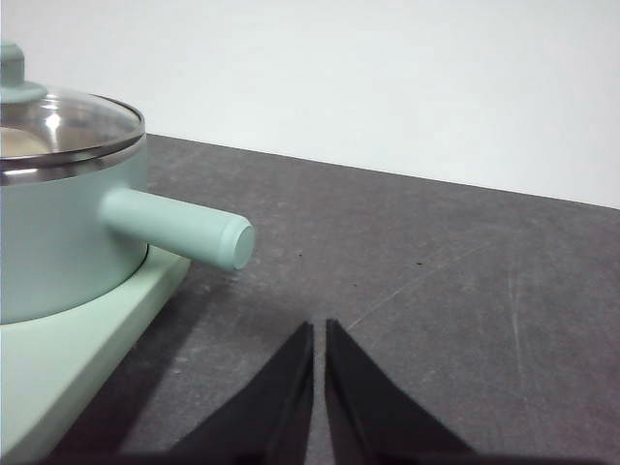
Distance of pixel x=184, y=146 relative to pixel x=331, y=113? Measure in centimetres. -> Around 24.5 cm.
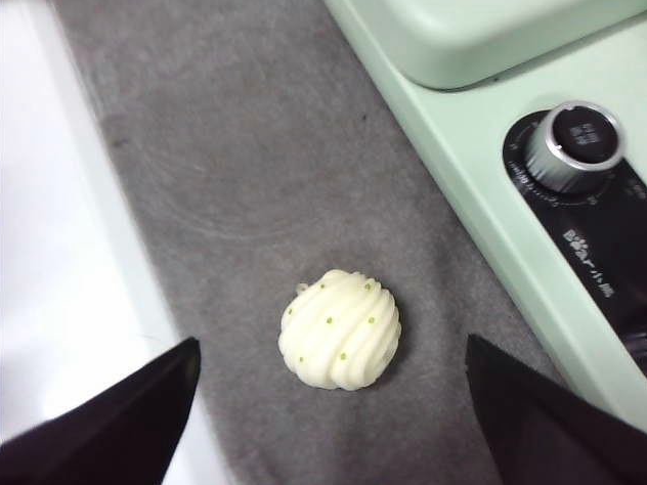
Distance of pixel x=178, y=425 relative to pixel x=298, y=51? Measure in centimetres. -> Around 24.5 cm.
